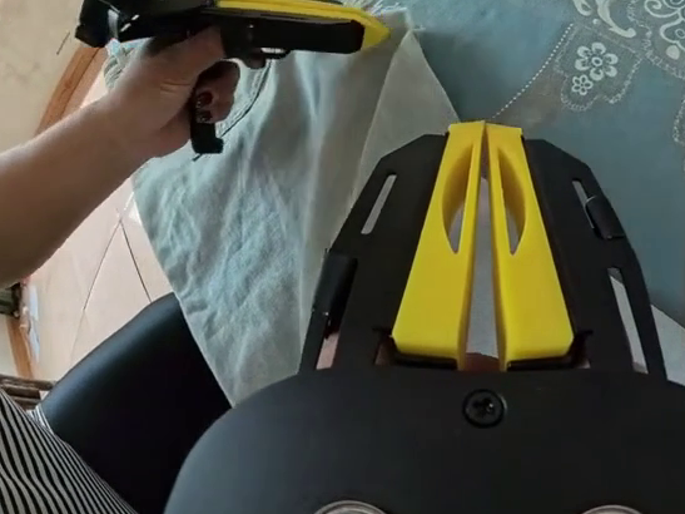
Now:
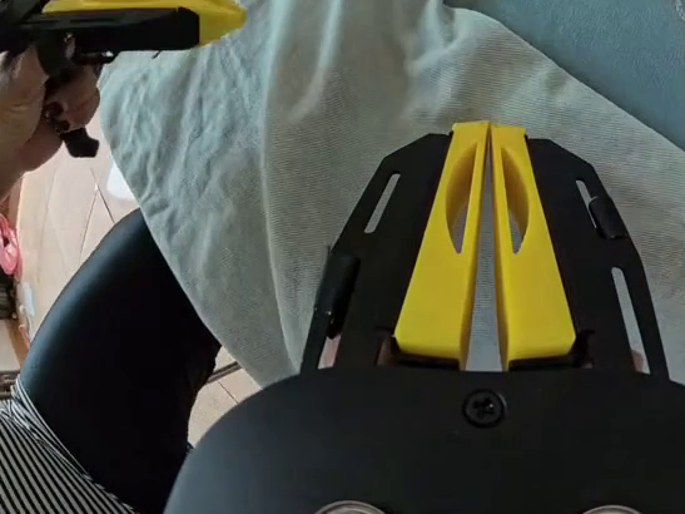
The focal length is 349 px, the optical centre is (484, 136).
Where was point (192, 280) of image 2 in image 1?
[228, 379]
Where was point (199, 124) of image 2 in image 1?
[238, 239]
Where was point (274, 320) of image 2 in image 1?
hidden
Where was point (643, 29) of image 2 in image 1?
[648, 193]
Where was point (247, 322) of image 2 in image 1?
hidden
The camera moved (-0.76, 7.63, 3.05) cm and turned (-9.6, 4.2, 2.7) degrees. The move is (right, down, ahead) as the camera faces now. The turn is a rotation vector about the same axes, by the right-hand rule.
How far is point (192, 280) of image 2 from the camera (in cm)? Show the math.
Match in image 1: (228, 379)
Lens distortion: too large to triangulate
Depth by eye ≈ 20.3 cm
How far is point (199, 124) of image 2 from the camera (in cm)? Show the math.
Match in image 1: (238, 239)
Lens distortion: too large to triangulate
Depth by eye ≈ 24.5 cm
